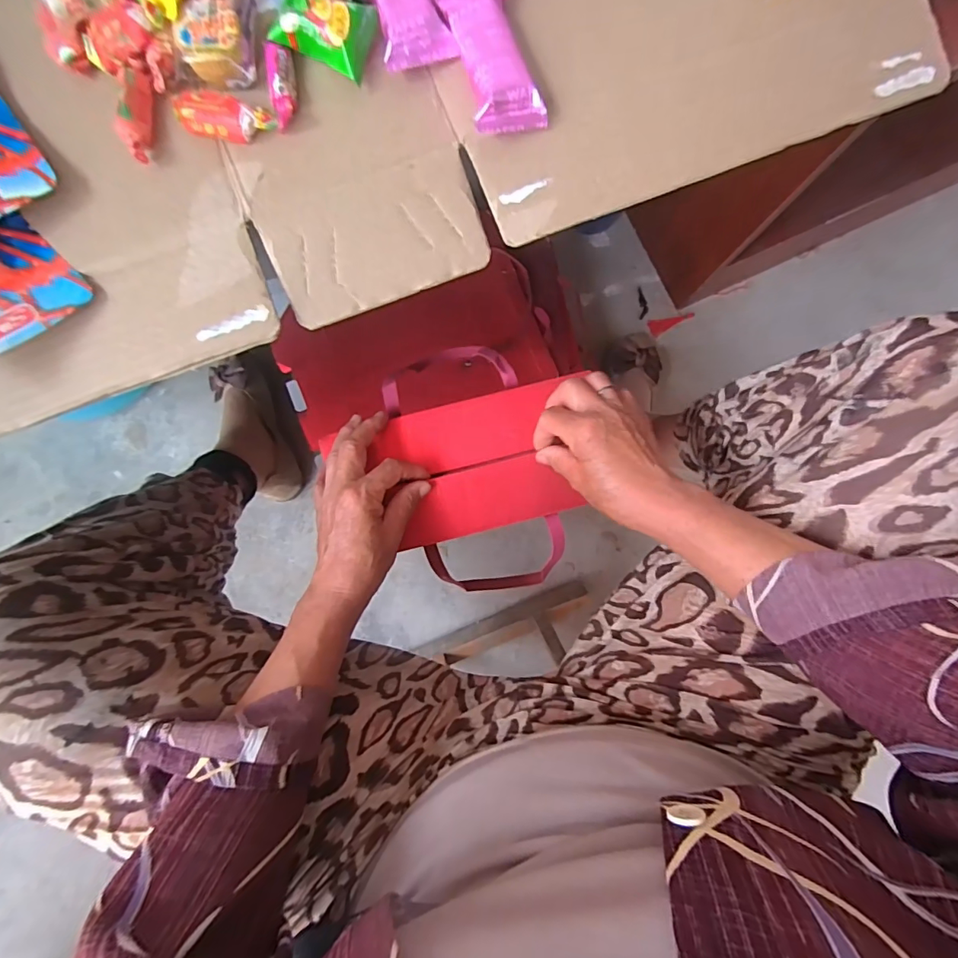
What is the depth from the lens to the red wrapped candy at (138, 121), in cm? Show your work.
Edges: (140, 68), (136, 160)
Physical size parallel to the image plane ~ 5.5 cm
Apparent size = sqrt((140 - 136)**2 + (160 - 68)**2) = 92 px
Focal length ~ 480 px
Distance = focal length * physical size / apparent size = 480 * 5.5 / 92 = 28.7 cm
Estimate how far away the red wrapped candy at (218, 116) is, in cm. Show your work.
Edges: (171, 102), (277, 125)
Physical size parallel to the image plane ~ 6.6 cm
Apparent size = sqrt((277 - 171)**2 + (125 - 102)**2) = 108 px
Distance = focal length * physical size / apparent size = 480 * 6.6 / 108 = 29.3 cm
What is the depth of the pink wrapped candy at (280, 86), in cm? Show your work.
Edges: (272, 42), (283, 131)
Physical size parallel to the image plane ~ 5.5 cm
Apparent size = sqrt((283 - 272)**2 + (131 - 42)**2) = 90 px
Distance = focal length * physical size / apparent size = 480 * 5.5 / 90 = 29.3 cm
